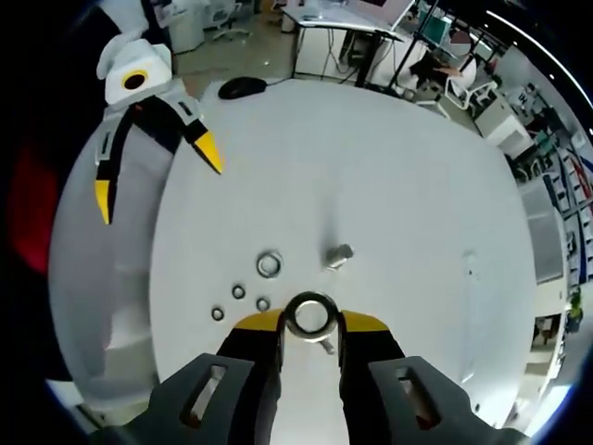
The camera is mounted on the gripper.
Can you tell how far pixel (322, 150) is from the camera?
The distance from the camera to pixel (322, 150) is 13.1 inches.

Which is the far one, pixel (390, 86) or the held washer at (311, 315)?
Of pixel (390, 86) and the held washer at (311, 315), the more distant from the viewpoint is pixel (390, 86).

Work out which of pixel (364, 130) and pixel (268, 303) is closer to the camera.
Looking at pixel (364, 130) and pixel (268, 303), the camera sits closer to pixel (268, 303).

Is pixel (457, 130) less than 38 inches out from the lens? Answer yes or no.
Yes.

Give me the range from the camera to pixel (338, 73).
Looking through the camera, pixel (338, 73) is about 61.5 inches away.

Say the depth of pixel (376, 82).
Seen from the camera, pixel (376, 82) lies at a depth of 62.2 inches.

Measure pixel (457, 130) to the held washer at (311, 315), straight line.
As the crow flies, pixel (457, 130) to the held washer at (311, 315) is 27.9 inches.

